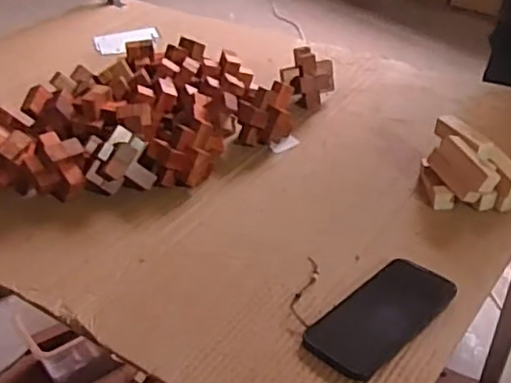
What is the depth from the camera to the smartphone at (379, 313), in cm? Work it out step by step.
Edges: (325, 364), (431, 271)
Actual size across the line of sight ≈ 14.1 cm
Size in pixels = √((431 - 325)² + (364 - 271)²) = 141 px
Focal length ≈ 620 px
Depth = focal length · actual size / size in pixels = 620 · 14.1 / 141 = 62.0 cm
